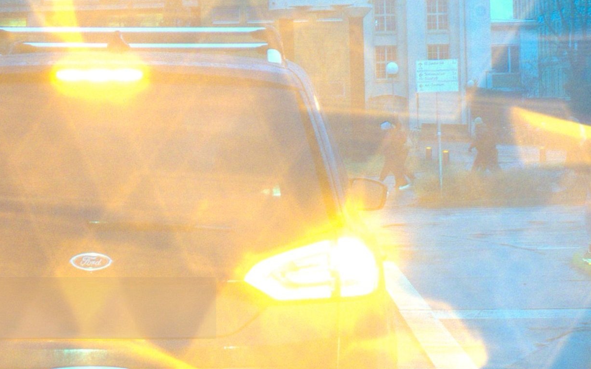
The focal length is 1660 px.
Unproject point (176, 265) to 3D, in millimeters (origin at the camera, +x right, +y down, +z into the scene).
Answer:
(-340, 229, 4760)

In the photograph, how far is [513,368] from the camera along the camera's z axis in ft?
41.0

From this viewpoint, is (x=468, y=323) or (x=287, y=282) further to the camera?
(x=468, y=323)

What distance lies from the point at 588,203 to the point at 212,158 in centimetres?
821

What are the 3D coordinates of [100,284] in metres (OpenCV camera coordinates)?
(-0.56, 0.28, 4.74)

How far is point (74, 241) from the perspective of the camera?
472 centimetres

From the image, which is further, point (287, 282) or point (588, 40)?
point (588, 40)

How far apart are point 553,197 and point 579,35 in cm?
124

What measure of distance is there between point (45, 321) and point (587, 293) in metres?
8.40

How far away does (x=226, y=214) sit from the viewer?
15.6 ft

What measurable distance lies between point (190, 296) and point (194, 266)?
0.28ft

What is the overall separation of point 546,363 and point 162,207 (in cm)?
815

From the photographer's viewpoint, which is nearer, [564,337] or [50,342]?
[50,342]

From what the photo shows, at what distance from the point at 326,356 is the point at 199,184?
61 cm

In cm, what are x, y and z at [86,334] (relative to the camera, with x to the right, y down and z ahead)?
(-60, 42, 474)

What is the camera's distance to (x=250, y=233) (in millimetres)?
4790

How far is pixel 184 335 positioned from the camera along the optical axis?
185 inches

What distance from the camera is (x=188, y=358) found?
475cm

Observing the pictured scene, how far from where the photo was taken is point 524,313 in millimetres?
12579

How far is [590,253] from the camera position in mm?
12561

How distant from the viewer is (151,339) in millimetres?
4712
